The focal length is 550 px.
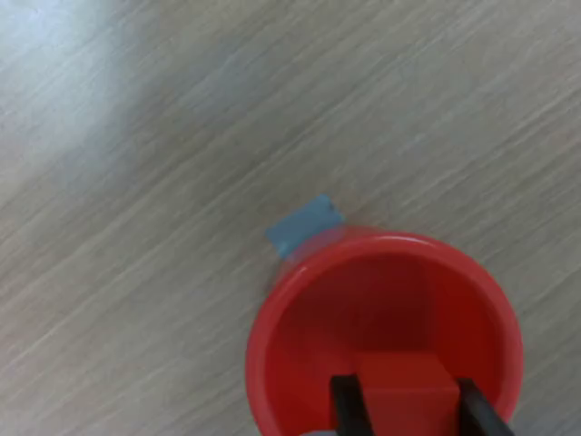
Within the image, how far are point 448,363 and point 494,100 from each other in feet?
0.392

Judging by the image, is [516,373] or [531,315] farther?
[531,315]

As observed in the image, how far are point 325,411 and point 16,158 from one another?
17.3 centimetres

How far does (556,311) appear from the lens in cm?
27.0

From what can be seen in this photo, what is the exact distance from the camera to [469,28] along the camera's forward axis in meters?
0.248

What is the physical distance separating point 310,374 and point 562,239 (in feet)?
0.441

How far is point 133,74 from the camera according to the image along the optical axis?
0.244 metres

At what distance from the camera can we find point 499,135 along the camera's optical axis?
0.256 metres

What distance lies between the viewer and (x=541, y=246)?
0.868 ft

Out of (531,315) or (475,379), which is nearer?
(475,379)

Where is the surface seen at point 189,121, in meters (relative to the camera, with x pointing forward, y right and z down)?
(0.248, -0.045, -0.044)

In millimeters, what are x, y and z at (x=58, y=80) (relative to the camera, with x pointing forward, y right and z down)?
(242, -100, -60)

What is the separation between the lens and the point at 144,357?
0.861 feet

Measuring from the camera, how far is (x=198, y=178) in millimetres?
252

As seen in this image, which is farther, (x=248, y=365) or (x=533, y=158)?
(x=533, y=158)

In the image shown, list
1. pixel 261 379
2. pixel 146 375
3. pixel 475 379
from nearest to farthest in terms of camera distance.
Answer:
pixel 261 379 < pixel 475 379 < pixel 146 375

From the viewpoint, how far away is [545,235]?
26.4 centimetres

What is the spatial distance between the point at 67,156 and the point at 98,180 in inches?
0.65

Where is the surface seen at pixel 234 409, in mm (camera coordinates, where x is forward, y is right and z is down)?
(268, -26, 91)

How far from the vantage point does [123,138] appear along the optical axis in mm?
247

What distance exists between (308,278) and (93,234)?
0.380 ft

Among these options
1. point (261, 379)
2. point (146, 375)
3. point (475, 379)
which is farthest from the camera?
point (146, 375)

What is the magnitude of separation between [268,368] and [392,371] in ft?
0.184
